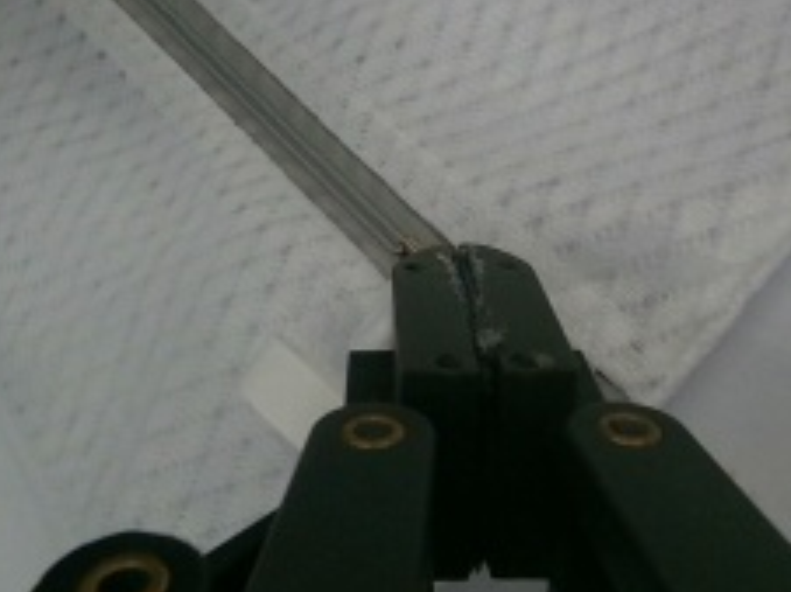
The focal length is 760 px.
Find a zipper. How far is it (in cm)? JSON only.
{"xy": [215, 64], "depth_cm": 15.8}
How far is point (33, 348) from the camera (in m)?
0.15
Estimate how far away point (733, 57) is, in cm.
12.3
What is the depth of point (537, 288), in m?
0.09
